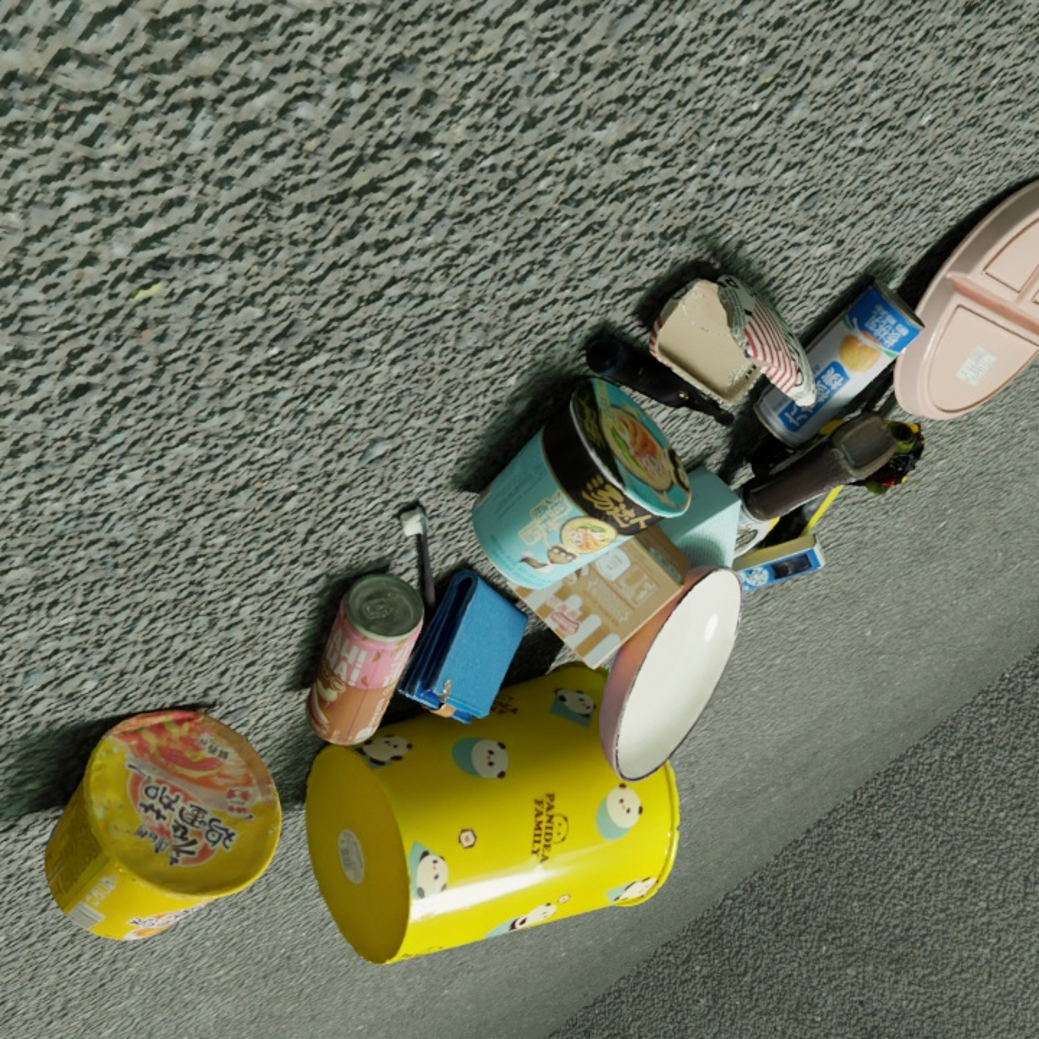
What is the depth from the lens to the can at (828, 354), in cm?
101.1
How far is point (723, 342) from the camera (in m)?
0.851
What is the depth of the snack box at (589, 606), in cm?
98.6
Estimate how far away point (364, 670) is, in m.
0.922
